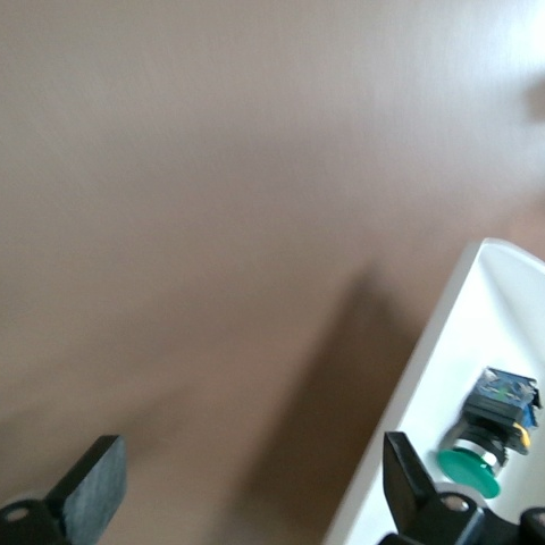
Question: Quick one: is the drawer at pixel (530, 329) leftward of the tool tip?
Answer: no

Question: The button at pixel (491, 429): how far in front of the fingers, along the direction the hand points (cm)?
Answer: Looks like 13.4 centimeters.

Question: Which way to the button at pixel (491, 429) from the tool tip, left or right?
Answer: Right for the button at pixel (491, 429).

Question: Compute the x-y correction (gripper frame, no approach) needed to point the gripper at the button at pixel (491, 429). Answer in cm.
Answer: Move 15.3 centimeters right and 5.5 centimeters down.

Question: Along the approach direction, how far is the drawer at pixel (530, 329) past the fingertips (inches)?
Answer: Approx. 7.6 inches.

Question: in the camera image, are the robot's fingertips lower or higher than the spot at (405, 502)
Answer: The robot's fingertips are higher in the camera image.

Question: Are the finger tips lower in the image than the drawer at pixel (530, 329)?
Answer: Yes.

